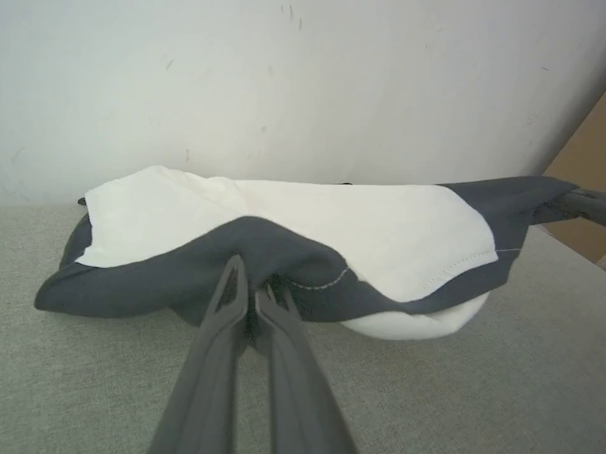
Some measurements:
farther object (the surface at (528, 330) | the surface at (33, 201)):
surface at (33, 201)
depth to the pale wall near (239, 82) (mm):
450
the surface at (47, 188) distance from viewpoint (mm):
405
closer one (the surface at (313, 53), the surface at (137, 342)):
surface at (137, 342)
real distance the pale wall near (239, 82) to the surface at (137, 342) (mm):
391
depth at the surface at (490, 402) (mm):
232
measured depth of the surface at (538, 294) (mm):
357
